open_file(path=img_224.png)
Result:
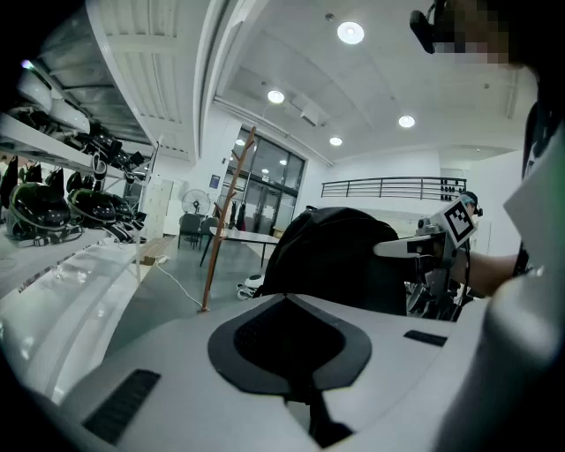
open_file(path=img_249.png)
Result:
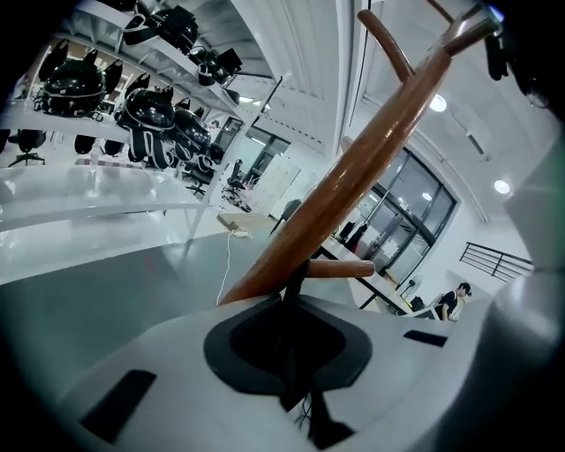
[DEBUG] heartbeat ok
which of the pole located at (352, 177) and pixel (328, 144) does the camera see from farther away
pixel (328, 144)

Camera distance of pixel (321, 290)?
~1.83 m

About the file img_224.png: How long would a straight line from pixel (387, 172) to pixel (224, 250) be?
~6.21 m

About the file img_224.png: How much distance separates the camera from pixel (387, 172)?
~4.07 m

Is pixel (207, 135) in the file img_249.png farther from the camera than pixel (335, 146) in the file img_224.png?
no

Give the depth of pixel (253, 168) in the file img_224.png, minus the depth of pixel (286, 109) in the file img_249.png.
2.44 m

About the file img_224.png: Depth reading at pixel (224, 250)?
~3.30 m

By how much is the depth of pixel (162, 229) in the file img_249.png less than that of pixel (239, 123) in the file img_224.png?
3.04 m

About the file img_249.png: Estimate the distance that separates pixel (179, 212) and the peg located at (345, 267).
~2.00 m

